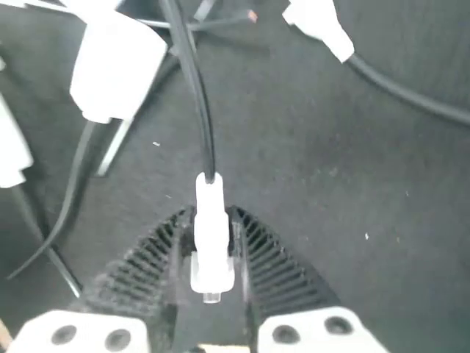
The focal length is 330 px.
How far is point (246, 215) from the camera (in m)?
0.123
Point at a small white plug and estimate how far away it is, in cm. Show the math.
Position in the image: (213, 272)
Endpoints: (194, 237), (228, 237)
Apparent size = 228 - 194 = 34 px
Physical size ~ 1.2 cm
Depth = focal length * physical size / apparent size = 330 * 1.2 / 34 = 11.6 cm
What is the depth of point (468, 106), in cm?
19.0
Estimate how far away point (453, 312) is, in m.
0.222
